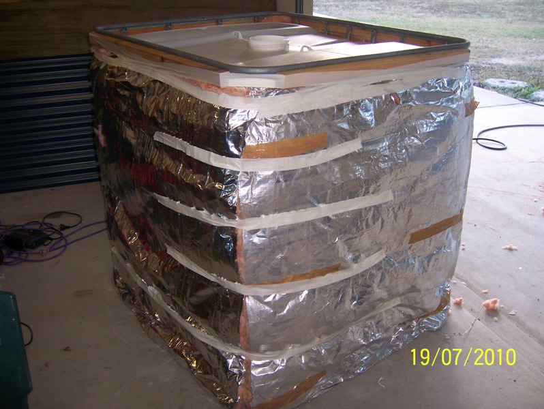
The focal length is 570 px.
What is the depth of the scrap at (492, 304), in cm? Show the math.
Edge pixels: (482, 304), (499, 304)
True span ≈ 7.6 cm
Apparent span = 499 - 482 = 17 px
Distance = focal length × true span / apparent span = 570 × 7.6 / 17 = 254.8 cm
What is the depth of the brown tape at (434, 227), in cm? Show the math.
Edge pixels: (408, 241), (462, 216)
True span ≈ 22.6 cm
Apparent span = √((462 - 408)² + (241 - 216)²) = 60 px
Distance = focal length × true span / apparent span = 570 × 22.6 / 60 = 214.7 cm
